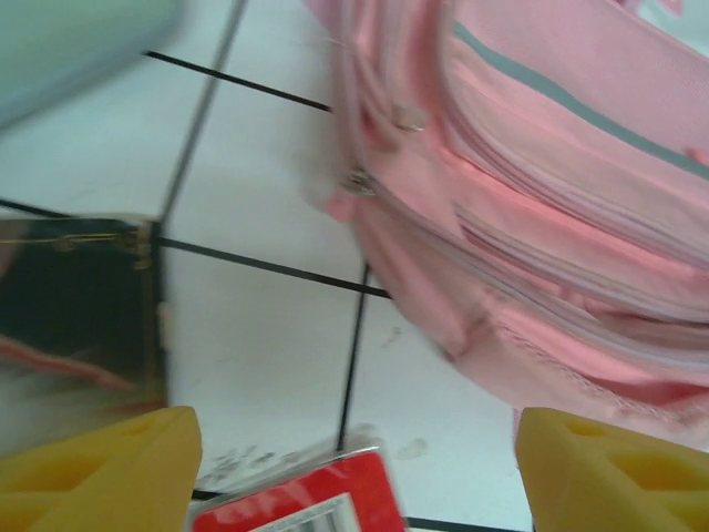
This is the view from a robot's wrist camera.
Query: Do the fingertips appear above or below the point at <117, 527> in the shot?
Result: above
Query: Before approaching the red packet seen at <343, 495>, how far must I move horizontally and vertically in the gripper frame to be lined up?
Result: 0.2in to the left; 3.6in down
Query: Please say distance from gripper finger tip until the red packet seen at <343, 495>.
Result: 4.1in
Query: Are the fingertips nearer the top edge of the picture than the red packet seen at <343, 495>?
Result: yes
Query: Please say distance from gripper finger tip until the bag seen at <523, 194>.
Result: 5.9in
